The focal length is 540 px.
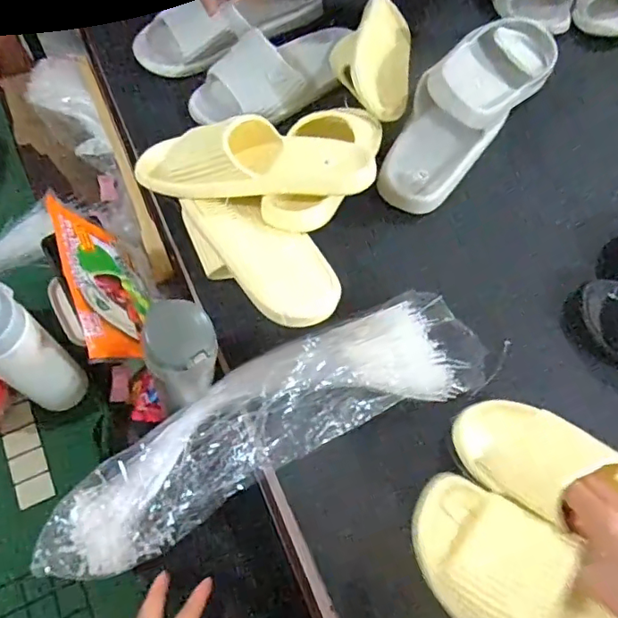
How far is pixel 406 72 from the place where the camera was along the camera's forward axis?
29.54 inches

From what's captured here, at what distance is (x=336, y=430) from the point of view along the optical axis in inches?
20.85

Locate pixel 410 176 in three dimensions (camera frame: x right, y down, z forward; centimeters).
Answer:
(12.8, -16.8, 68.6)

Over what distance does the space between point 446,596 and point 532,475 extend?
0.14 m

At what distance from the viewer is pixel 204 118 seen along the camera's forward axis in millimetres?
717

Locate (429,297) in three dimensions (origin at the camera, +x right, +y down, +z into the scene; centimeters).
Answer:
(12.9, -1.2, 58.1)

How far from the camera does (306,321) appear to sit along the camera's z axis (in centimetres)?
50.3

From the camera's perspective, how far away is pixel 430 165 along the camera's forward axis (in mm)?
691

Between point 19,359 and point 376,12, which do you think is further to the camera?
point 376,12

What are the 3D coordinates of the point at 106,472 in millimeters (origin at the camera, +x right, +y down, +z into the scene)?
(-191, 155, 512)

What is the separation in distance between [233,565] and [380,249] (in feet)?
1.28

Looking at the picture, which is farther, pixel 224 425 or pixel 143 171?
pixel 143 171

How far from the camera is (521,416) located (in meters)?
0.54

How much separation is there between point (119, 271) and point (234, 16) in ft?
1.28

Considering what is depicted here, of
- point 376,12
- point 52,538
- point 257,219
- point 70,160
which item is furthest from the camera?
point 70,160

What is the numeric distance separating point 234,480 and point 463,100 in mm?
482

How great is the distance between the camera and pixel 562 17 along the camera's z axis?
82.3 centimetres

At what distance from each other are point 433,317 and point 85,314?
0.34 metres

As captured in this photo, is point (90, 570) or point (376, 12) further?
point (376, 12)

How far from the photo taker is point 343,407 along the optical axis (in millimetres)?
535

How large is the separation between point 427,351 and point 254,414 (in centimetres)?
18.7

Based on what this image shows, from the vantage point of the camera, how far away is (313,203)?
58.3 centimetres

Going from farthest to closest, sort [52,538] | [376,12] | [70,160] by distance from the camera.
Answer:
[70,160] > [376,12] > [52,538]
